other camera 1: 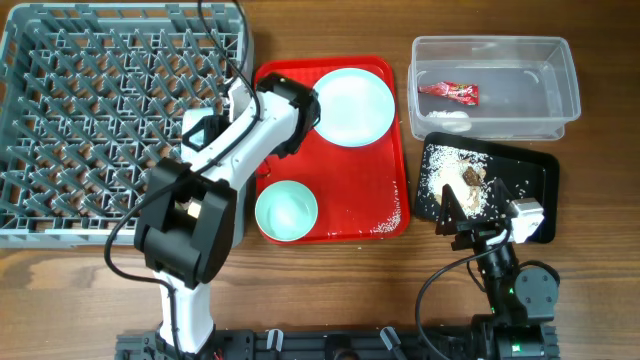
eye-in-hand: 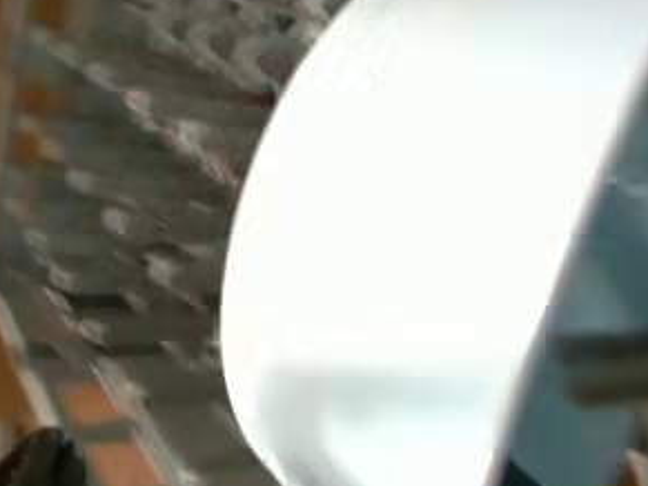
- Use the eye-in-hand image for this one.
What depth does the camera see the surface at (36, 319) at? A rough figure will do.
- 412 mm
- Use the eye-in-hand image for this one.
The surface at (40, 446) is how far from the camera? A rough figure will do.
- 83 mm
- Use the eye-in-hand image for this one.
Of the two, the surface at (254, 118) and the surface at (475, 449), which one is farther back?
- the surface at (254, 118)
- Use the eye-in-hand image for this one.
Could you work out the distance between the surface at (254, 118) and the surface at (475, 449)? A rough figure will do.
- 287 mm
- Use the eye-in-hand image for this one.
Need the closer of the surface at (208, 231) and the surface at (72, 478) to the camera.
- the surface at (72, 478)
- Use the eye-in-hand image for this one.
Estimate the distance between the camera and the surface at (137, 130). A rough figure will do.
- 446 mm
